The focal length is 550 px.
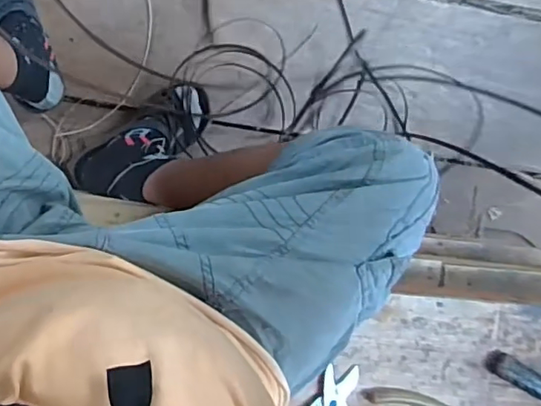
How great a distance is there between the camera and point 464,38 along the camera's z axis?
1.018m

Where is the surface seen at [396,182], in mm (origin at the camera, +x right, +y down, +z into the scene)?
(113, -21, 560)

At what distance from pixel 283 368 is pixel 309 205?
14.9 centimetres

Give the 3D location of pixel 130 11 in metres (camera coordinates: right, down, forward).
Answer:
(-0.219, -0.300, 0.821)

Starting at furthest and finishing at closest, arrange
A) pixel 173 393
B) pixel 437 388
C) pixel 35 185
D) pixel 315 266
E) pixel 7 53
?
pixel 437 388
pixel 7 53
pixel 315 266
pixel 35 185
pixel 173 393

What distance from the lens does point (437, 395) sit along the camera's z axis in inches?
27.75

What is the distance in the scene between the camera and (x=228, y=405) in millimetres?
333

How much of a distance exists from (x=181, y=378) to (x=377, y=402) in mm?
417

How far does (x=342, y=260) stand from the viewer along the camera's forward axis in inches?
20.84

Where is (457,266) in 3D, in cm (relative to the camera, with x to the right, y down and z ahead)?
(22.9, 7.9, 78.4)

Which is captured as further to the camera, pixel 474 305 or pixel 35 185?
pixel 474 305

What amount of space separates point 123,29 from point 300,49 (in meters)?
0.287

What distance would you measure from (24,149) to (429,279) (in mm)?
522

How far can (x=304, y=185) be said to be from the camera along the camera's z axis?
552 mm

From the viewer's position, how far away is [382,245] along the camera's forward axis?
1.826 ft

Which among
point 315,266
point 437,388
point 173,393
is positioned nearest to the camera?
point 173,393

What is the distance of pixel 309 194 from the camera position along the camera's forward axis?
538mm

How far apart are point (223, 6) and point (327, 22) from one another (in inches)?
6.91

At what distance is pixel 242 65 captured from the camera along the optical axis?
88.7 centimetres

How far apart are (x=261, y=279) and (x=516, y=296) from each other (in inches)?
17.82

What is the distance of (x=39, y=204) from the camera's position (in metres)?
0.484

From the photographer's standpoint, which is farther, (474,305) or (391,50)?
(391,50)

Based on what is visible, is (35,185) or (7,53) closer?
(35,185)
